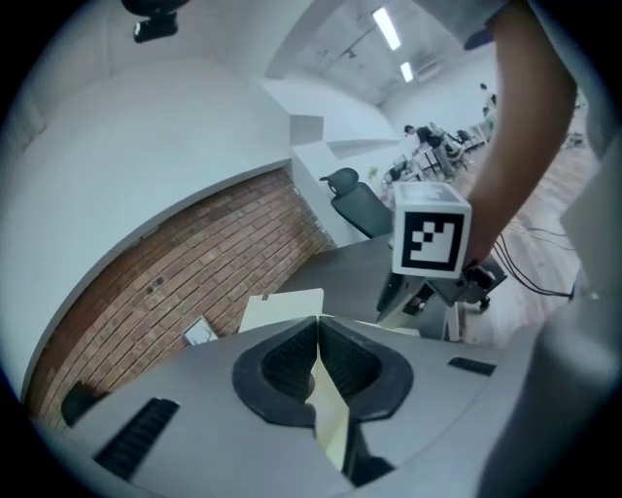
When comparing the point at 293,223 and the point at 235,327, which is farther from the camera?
the point at 293,223

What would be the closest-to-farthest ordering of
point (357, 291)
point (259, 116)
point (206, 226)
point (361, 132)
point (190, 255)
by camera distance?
1. point (357, 291)
2. point (190, 255)
3. point (206, 226)
4. point (259, 116)
5. point (361, 132)

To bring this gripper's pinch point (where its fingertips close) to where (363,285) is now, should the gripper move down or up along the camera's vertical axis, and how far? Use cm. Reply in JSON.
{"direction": "down", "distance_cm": 5.9}

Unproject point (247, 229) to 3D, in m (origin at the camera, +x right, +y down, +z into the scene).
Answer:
(-0.390, -0.109, 0.808)

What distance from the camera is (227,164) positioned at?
65.9 centimetres

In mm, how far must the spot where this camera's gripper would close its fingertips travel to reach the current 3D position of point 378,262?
413

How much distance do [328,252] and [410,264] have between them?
743 millimetres

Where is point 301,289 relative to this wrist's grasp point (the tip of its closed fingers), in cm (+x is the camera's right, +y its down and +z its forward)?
(-6.5, 13.8, 54.6)

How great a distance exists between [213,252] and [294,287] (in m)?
0.465

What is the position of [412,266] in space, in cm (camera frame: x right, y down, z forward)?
(9.1, 1.8, 12.1)

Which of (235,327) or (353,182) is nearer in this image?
(235,327)

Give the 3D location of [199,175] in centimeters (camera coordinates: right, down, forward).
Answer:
(-56.0, -35.3, 56.7)

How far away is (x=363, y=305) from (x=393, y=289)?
0.493 ft

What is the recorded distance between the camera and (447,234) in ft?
0.321

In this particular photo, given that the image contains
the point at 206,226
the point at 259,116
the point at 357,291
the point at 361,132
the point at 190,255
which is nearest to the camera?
the point at 357,291

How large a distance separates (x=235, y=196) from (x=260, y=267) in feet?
1.492

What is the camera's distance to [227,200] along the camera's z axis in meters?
0.764

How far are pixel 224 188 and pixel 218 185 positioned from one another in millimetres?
82

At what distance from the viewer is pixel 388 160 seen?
89.08 inches

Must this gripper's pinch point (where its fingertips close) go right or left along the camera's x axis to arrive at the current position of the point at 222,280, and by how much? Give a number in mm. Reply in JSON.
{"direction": "left", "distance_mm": 483}

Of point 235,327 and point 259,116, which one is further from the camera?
point 259,116

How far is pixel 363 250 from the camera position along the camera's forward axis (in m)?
0.607

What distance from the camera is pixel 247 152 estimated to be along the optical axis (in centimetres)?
73.2

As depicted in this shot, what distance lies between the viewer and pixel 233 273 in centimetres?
71.7

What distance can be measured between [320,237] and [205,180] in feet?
2.694

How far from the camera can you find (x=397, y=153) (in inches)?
103.83

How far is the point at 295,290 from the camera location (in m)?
0.684
